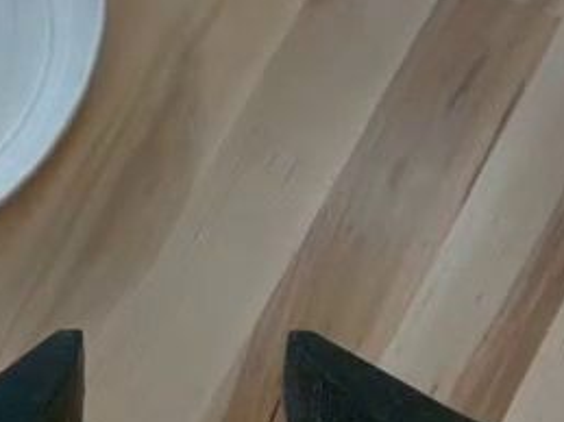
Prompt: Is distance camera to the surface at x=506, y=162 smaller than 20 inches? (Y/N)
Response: Y

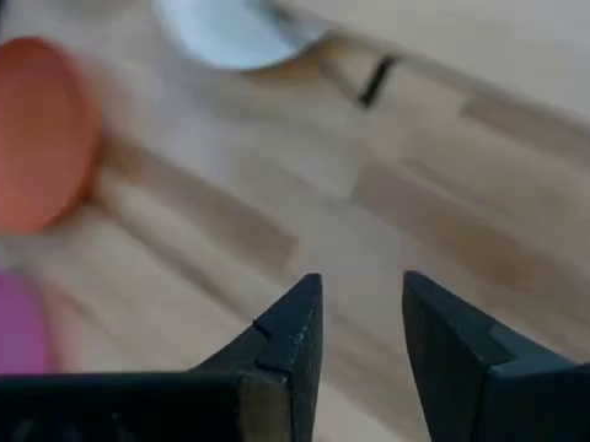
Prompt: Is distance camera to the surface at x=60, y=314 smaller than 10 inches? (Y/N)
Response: N

